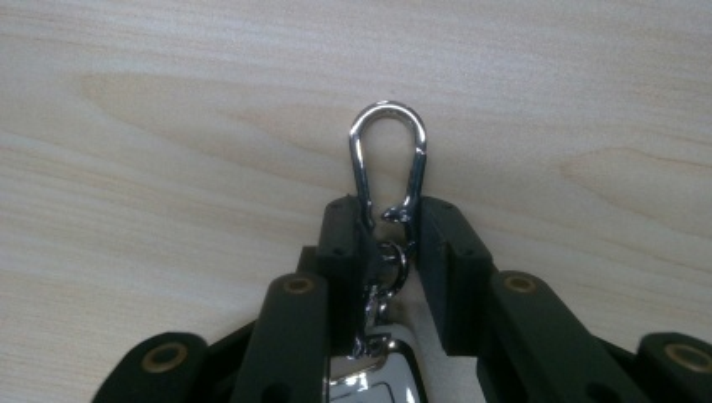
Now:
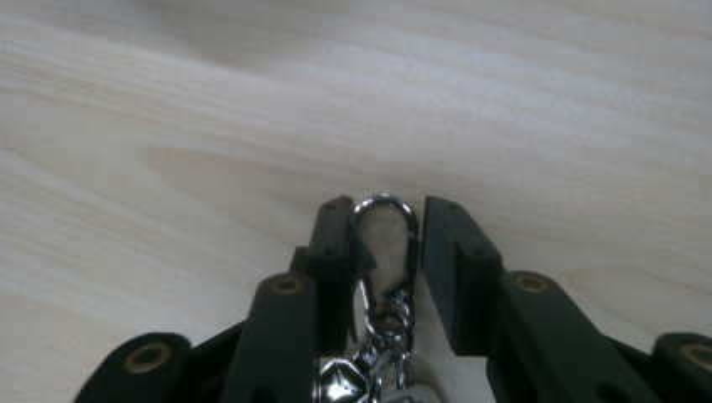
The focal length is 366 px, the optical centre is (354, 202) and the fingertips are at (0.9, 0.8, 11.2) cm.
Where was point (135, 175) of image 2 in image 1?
[70, 110]
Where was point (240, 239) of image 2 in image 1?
[199, 169]
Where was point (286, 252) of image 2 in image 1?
[252, 176]
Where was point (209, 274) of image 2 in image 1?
[169, 213]
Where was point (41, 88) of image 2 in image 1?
out of view
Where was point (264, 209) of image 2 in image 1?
[221, 131]
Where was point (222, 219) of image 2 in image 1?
[175, 148]
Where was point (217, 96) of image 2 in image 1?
[148, 6]
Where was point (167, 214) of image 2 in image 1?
[113, 150]
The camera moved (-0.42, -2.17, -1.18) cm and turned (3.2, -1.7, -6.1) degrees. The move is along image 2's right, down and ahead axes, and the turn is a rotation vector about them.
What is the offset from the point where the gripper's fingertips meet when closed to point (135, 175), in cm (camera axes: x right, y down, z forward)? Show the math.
In image 1: (70, 110)
Lens distortion: small
Without the rotation = (70, 110) rotated by (-3.2, 1.7, 6.1) degrees = (101, 105)
Shift in y = 105 - 175 = -70 px
Pixels from centre = 105 - 202 = -97 px
Depth = (focal length * move down - pixels from centre * move ahead) / shift = (366 * (-2.17) - (-97) * (-1.18)) / (-70) = (-794.22 - 114.46) / (-70) = -908.68 / (-70) = 13.0 cm
Right of the camera = (x - centre x) * depth / focal length = (135 - 354) * 13.0 / 366 = -7.8 cm
Down from the camera = (y - centre y) * depth / focal length = (175 - 202) * 13.0 / 366 = -1.0 cm
From the fingertips = (right, down, depth) - fingertips = (-7.8, -1.0, 13.0) - (0.9, 0.8, 11.2) = (-8.7, -1.8, 1.8) cm
Between the fingers? no
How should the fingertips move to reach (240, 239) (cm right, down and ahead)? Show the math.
In image 1: (199, 169)
Lens distortion: small
Without the rotation = (199, 169) rotated by (-3.2, 1.7, 6.1) degrees = (216, 174)
Shift in y = 174 - 239 = -65 px
Pixels from centre = 174 - 202 = -28 px
Depth = (focal length * move down - pixels from centre * move ahead) / shift = (366 * (-2.17) - (-28) * (-1.18)) / (-65) = (-794.22 - 33.04) / (-65) = -827.26 / (-65) = 12.7 cm
Right of the camera = (x - centre x) * depth / focal length = (240 - 354) * 12.7 / 366 = -4.0 cm
Down from the camera = (y - centre y) * depth / focal length = (239 - 202) * 12.7 / 366 = 1.3 cm
From the fingertips = (right, down, depth) - fingertips = (-4.0, 1.3, 12.7) - (0.9, 0.8, 11.2) = (-4.9, 0.5, 1.5) cm
Between the fingers? maybe
